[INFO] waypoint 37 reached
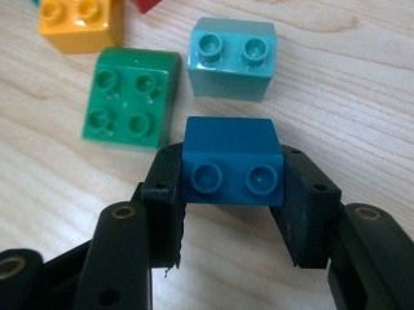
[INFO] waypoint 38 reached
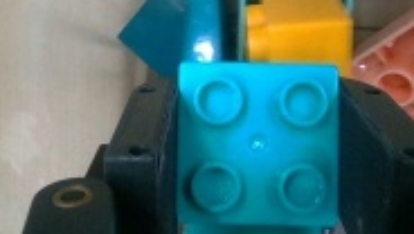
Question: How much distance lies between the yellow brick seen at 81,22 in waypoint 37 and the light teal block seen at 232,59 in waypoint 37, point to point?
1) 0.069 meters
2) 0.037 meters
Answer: 1)

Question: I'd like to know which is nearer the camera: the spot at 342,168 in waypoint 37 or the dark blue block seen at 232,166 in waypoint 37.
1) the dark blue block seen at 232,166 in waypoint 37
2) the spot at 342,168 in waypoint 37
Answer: 1)

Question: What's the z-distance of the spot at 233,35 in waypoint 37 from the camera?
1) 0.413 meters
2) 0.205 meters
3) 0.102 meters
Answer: 3)

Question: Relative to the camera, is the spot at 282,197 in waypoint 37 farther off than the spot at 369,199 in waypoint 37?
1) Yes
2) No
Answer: 2)

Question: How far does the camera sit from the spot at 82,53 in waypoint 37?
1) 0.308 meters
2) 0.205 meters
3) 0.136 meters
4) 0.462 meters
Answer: 3)

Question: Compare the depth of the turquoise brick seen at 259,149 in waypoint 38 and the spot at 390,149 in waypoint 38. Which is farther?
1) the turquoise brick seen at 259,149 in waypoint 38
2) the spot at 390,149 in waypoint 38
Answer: 1)

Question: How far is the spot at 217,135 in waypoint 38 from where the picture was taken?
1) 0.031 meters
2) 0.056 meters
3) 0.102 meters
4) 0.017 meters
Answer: 3)

